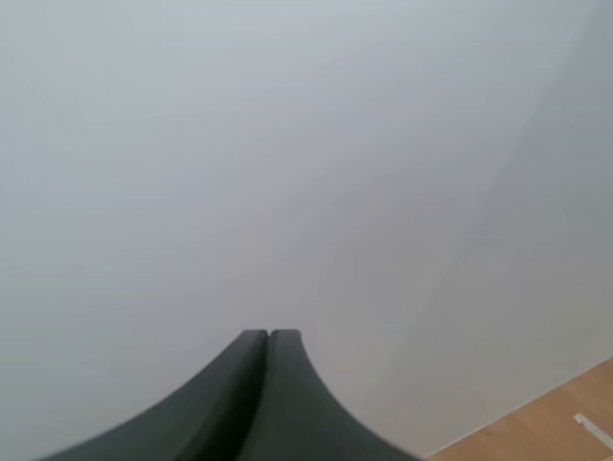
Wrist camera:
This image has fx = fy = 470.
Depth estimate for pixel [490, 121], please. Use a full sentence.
The depth of pixel [490, 121] is 55.7 cm.
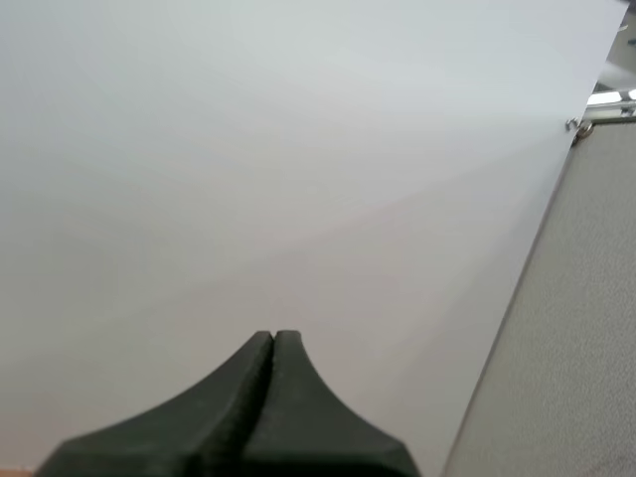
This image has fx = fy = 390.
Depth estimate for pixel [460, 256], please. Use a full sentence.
The depth of pixel [460, 256] is 53.0 cm.
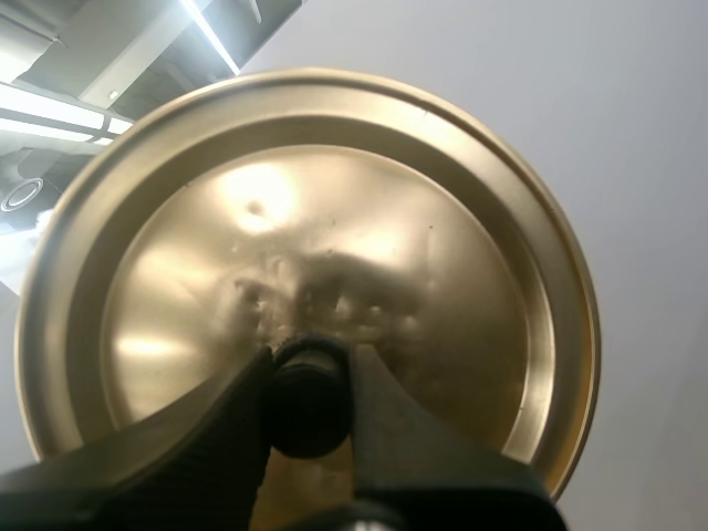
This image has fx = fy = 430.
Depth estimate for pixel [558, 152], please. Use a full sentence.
The depth of pixel [558, 152] is 40.5 cm.
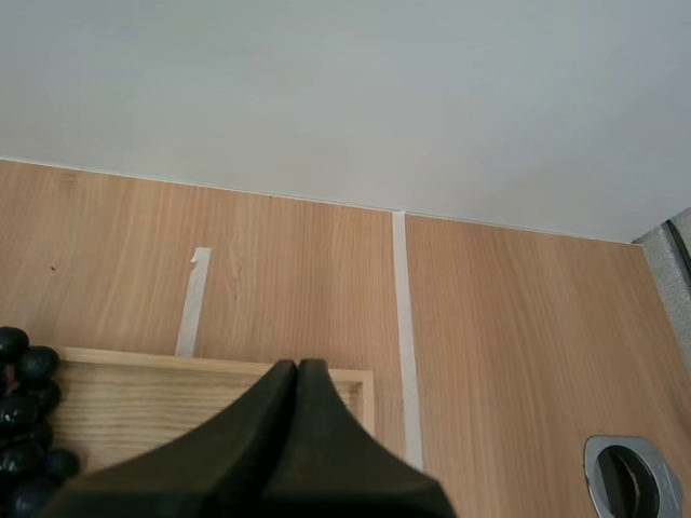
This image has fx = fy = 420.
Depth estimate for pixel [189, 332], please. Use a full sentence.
The depth of pixel [189, 332] is 30.0 cm.
